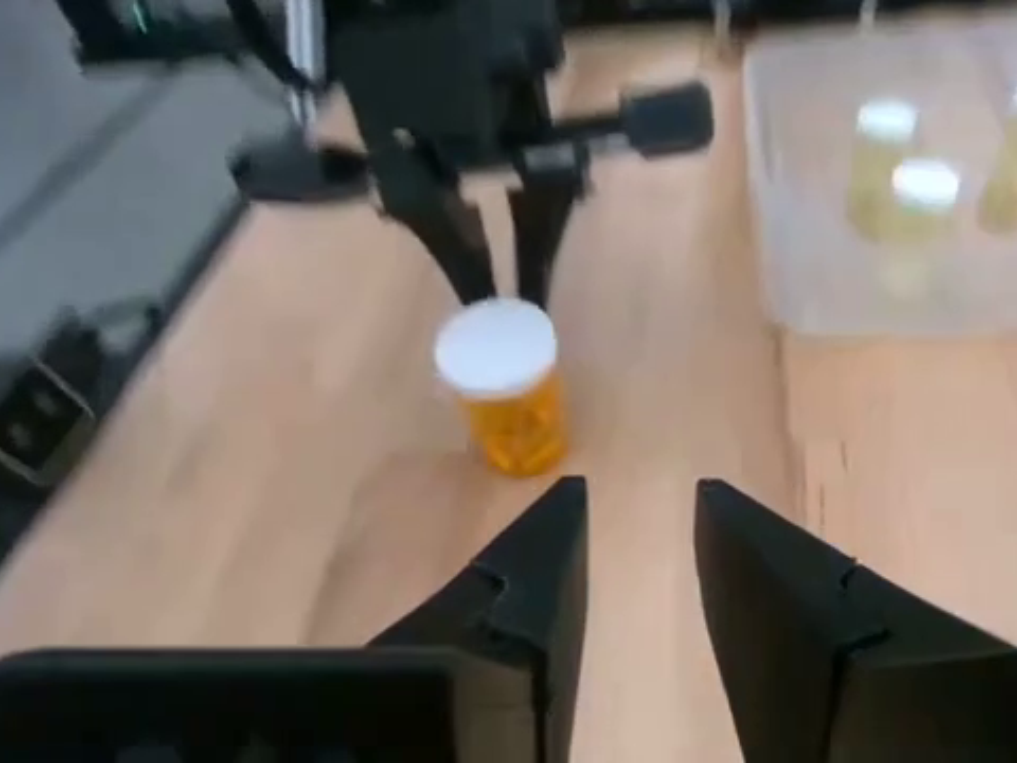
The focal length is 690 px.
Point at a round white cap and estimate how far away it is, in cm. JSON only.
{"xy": [888, 117], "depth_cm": 30.9}
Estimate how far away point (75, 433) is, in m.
0.323
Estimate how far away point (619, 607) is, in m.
0.251
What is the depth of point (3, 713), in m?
0.035
